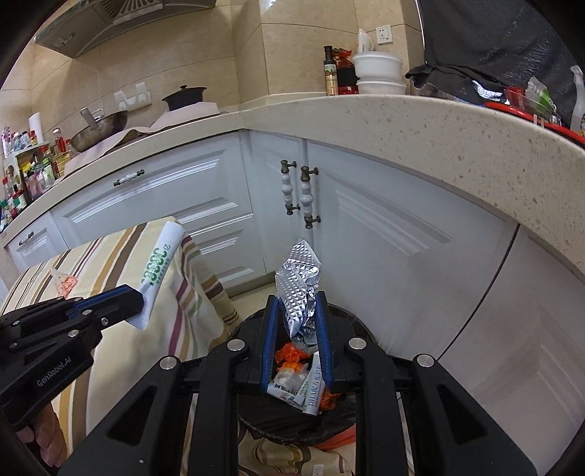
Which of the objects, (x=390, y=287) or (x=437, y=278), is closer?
(x=437, y=278)

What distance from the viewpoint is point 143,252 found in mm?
318

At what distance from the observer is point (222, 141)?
64.5cm

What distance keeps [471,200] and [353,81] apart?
0.76 meters

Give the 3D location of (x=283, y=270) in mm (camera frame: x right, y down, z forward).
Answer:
(-7, 15, 138)

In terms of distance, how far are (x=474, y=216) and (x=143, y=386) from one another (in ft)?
0.74

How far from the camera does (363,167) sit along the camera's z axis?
0.25 meters

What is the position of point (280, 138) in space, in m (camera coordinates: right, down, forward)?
(-0.031, -0.231, 0.440)

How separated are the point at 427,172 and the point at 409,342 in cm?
23.7

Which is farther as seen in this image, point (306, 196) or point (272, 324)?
point (306, 196)

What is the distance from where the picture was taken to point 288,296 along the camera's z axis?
0.394 ft

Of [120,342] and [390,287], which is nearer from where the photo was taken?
[120,342]

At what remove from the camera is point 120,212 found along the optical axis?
588 mm

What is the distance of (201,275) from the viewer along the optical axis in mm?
503

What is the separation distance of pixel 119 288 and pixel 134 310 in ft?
0.07

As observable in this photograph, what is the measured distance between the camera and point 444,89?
1.435 ft

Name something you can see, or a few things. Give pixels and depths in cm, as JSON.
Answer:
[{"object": "foil", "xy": [298, 278], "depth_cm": 12.9}]

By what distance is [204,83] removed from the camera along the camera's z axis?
0.90 metres
